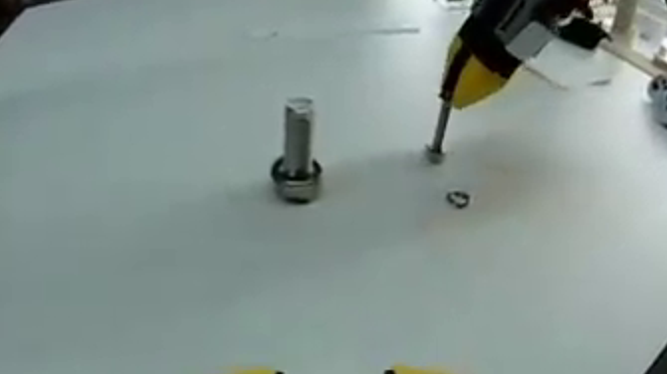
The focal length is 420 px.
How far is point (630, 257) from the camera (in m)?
0.27
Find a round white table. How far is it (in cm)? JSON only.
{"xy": [126, 281], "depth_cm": 22.2}
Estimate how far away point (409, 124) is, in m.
0.40
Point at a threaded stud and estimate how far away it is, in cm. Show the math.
Location: (299, 148)
Opposite edges: (296, 98), (296, 201)
Size in pixels = 201 - 98 = 103 px
Physical size ≈ 7.1 cm
Depth = focal length · physical size / size in pixels = 420 · 7.1 / 103 = 29.0 cm
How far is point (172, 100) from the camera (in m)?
0.41
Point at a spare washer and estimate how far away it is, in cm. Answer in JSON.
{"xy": [458, 195], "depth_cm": 31.2}
